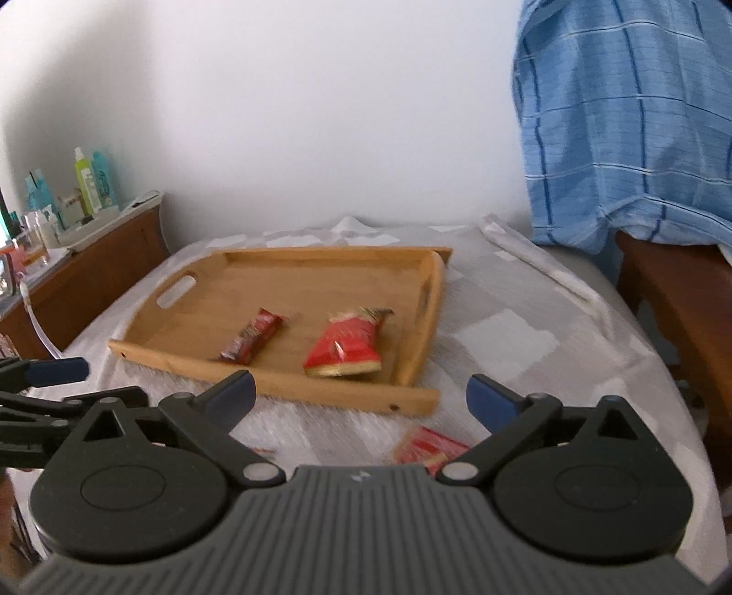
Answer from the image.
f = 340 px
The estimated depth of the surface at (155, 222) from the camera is 70 cm.
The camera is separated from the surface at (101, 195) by 67 cm.
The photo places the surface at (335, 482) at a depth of 5 cm.
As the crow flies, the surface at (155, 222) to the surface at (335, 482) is 84 cm.
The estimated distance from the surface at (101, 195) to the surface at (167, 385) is 70 cm.
